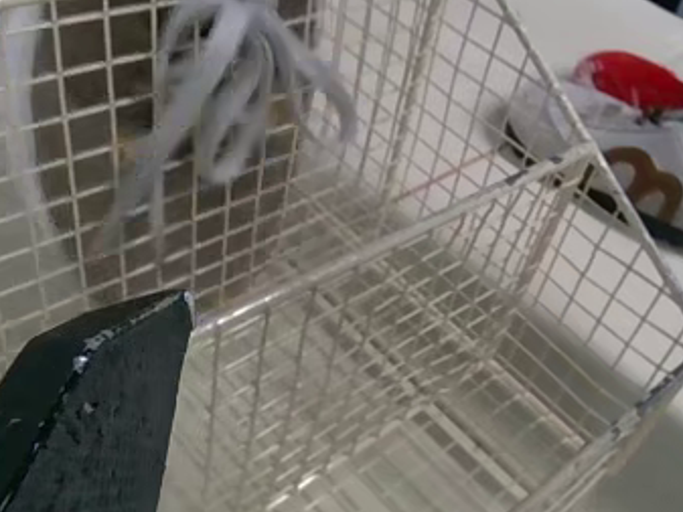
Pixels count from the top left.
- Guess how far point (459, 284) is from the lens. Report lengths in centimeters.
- ~38.4 cm
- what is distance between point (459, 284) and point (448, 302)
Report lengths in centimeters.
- ~1.2 cm
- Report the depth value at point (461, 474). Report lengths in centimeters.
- ~31.6 cm
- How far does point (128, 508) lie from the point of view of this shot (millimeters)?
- ~82 mm
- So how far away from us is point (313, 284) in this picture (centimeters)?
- ~20.2 cm
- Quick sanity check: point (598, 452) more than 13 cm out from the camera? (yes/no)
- Yes
